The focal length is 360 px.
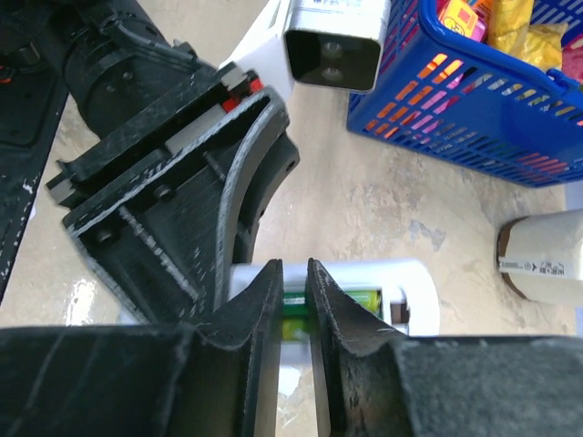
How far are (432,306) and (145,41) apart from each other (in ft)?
0.55

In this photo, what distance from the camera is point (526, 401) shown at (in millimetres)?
29

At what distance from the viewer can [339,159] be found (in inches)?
17.67

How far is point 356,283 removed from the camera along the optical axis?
14.4 cm

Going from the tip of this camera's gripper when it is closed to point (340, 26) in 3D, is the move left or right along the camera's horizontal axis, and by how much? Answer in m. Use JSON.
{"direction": "right", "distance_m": 0.018}

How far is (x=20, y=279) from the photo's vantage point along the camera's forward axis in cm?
31.7

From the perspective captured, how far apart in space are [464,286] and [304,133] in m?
0.29

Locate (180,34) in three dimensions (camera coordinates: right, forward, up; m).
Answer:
(-0.139, 0.417, 0.223)

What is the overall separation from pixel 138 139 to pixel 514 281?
0.50m

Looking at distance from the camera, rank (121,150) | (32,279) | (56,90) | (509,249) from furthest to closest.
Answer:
(509,249)
(56,90)
(32,279)
(121,150)

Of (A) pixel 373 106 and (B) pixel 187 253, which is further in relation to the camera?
(A) pixel 373 106

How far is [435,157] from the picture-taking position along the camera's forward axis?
1.620 ft

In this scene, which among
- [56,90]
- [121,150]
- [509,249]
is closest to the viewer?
[121,150]

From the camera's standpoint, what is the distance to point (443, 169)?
0.50 m

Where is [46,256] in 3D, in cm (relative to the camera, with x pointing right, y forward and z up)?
(-23.3, 32.7, -3.0)

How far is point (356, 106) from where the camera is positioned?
0.42 metres

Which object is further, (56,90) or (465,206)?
(465,206)

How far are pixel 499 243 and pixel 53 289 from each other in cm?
53.2

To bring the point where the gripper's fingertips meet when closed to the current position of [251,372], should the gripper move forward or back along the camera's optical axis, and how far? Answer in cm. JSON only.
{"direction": "back", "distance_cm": 9.1}

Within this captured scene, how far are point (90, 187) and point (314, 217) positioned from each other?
11.72 inches

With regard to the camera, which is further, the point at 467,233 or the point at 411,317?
the point at 467,233

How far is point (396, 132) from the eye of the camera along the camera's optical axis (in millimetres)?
439

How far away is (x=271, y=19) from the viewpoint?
145 millimetres

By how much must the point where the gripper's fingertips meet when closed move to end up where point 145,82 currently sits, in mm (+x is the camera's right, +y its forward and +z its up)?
(-66, 6, 80)

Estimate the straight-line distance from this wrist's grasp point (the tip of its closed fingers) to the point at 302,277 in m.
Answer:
0.005

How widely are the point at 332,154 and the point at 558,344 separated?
42.6 cm

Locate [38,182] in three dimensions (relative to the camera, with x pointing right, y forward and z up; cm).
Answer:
(-24.7, 33.7, 4.0)
